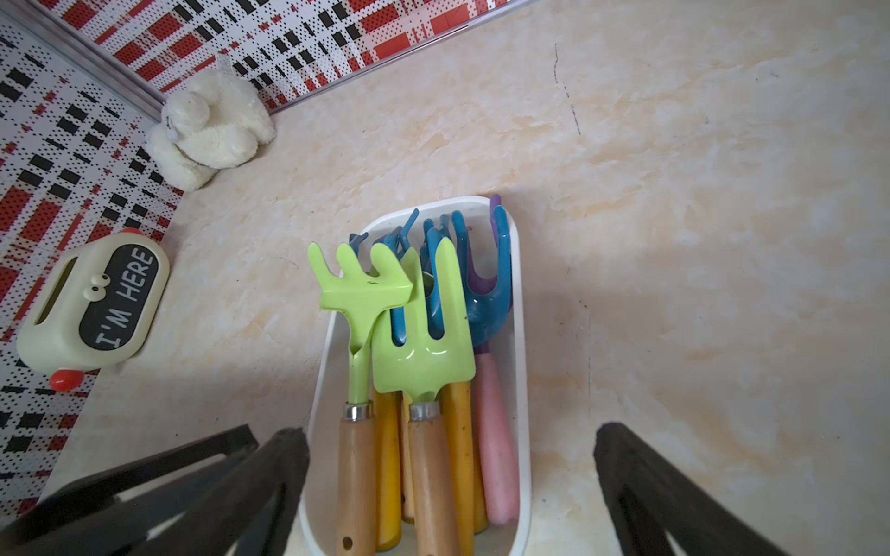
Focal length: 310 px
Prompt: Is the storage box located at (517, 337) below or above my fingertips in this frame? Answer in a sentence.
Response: In the frame, the storage box located at (517, 337) is above the fingertips.

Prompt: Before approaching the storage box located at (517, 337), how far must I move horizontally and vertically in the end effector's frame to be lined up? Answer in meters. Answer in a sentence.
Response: The in-plane displacement from the gripper axis to the storage box located at (517, 337) amounts to 0.043 meters to the right and 0.036 meters down.

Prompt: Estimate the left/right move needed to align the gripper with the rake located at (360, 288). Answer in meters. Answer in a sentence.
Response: The off-center distance of the rake located at (360, 288) from the gripper centerline is 0.063 meters to the left.

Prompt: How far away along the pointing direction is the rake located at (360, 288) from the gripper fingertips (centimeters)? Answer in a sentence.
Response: The fingertips would draw even with the rake located at (360, 288) after a forward move of 12.9 centimeters.

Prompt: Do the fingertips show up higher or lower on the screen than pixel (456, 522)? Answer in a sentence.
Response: In the image, the fingertips appear higher than pixel (456, 522).

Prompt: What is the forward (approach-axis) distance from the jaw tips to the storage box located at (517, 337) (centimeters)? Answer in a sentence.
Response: To be level with the storage box located at (517, 337), the gripper must still advance 9.9 centimeters.

